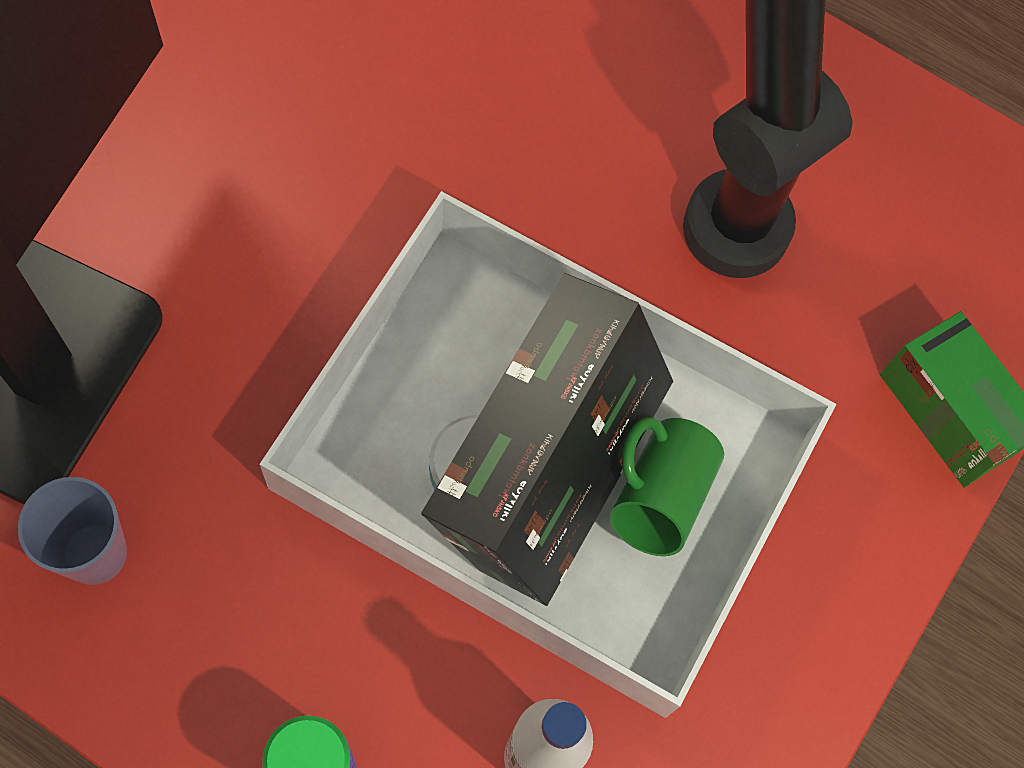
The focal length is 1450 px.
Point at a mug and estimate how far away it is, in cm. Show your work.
Position in the image: (665, 484)
Edges: (630, 545), (688, 420)
Size in pixels = sqrt((688 - 630)^2 + (545 - 420)^2) = 138 px
True size: about 11.9 cm
Depth = focal length * true size / size in pixels = 1450 * 11.9 / 138 = 125.0 cm
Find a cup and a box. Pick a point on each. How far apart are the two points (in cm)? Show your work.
Cup: at (73, 531), depth: about 125.3 cm
Box: at (959, 397), depth: about 127.1 cm
Offset in the image plane: about 78.1 cm
Depth offset = 127.1 - 125.3 = 1.8 cm
Total distance = sqrt(offset in the image plane^2 + depth offset^2) = sqrt(78.1^2 + 1.8^2) = 78.1 cm
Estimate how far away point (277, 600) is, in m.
1.252
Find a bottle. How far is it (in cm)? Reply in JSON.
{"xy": [550, 737], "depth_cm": 99.9}
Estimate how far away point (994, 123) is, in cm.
145.9
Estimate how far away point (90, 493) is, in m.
1.194
